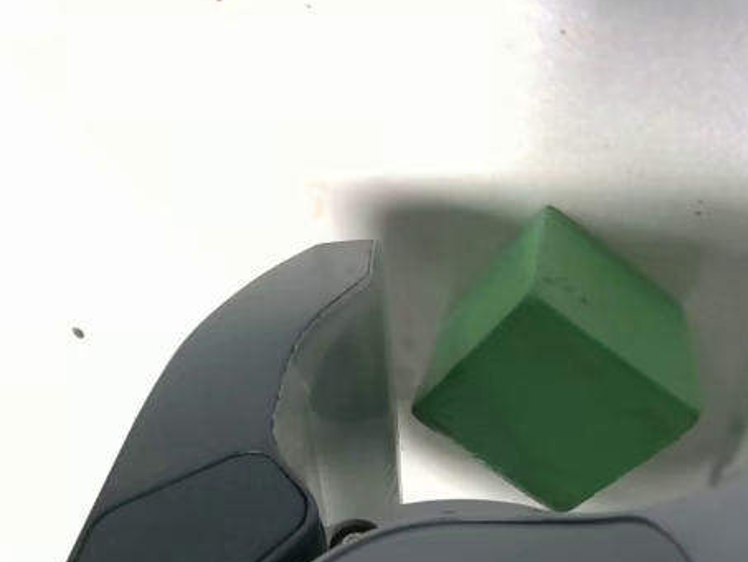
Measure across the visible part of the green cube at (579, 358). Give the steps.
Actual span: about 5.3 cm
Edge pixels: (495, 469), (643, 275)
Span in pixels = sqrt((643 - 495)^2 + (469 - 275)^2) = 244 px
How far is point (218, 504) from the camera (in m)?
0.069
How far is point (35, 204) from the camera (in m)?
0.183
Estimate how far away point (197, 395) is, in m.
0.084
